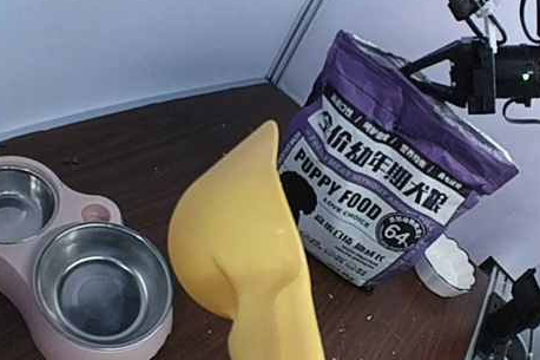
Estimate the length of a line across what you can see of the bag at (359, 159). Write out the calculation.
Physical size ≈ 23.1 cm
Endpoints: (304, 108), (441, 233)
Size in the image = √((441 − 304)² + (233 − 108)²) = 185 px
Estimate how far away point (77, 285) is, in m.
0.369
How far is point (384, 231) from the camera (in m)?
0.490
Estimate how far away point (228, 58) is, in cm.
82.7
